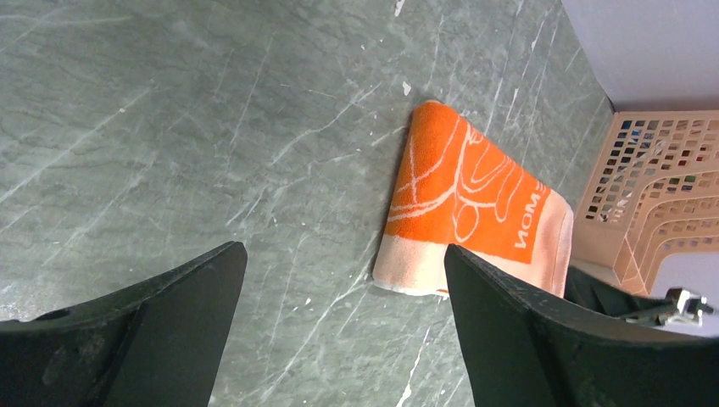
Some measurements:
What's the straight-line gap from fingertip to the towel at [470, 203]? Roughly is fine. 303 millimeters.
